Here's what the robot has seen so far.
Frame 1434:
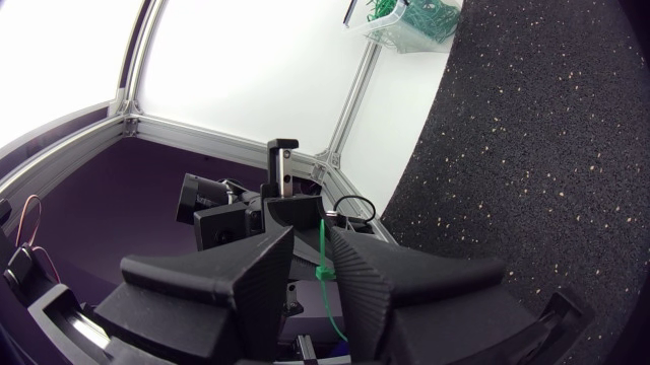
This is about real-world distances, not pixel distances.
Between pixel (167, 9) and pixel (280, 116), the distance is 563 mm.
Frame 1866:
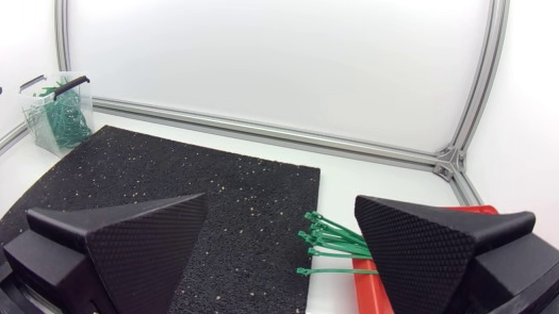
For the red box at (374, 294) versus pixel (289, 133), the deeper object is pixel (289, 133).
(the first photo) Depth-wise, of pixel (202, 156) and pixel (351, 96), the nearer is pixel (351, 96).
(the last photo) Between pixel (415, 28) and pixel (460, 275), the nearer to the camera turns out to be pixel (460, 275).
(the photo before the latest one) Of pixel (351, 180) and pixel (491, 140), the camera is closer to pixel (491, 140).
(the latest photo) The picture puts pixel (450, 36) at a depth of 403 mm.
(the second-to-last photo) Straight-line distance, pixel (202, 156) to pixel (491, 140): 3002 mm.
